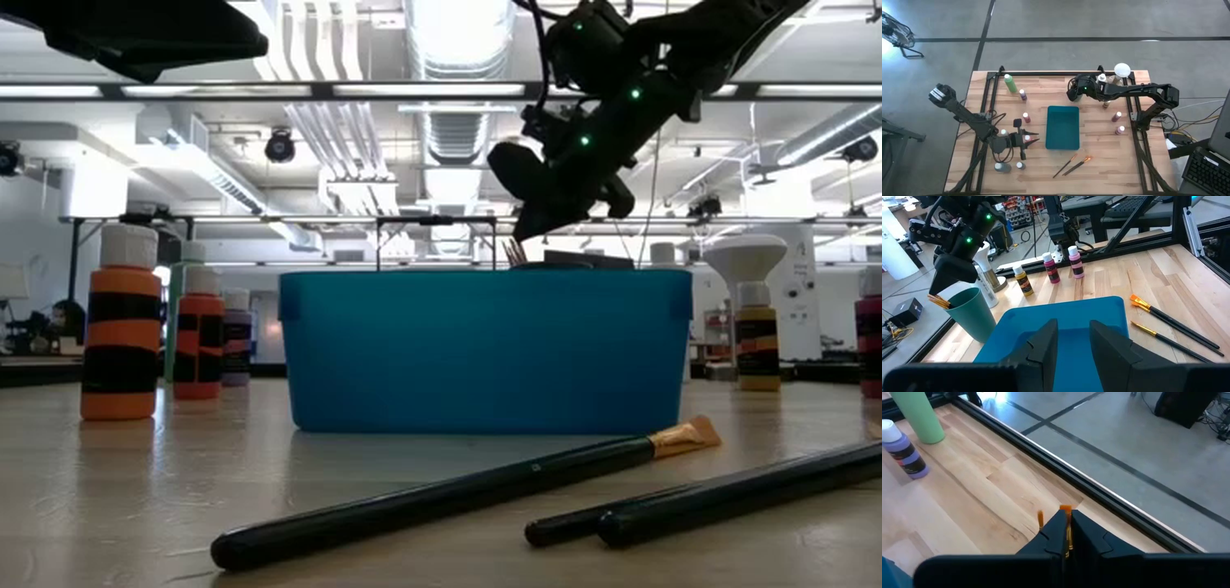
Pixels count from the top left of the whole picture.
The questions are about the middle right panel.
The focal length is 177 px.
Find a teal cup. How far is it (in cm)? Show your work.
Position in the image: (973, 320)
Opposite edges: (962, 326), (986, 302)
Size in pixels = sqrt((986 - 962)**2 + (326 - 302)**2) = 34 px
Actual size ~ 7.3 cm
Distance from the camera = focal length * actual size / size in pixels = 177 * 7.3 / 34 = 38.0 cm
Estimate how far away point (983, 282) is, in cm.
53.2
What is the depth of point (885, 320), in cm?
259.8
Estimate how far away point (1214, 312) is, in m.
0.31
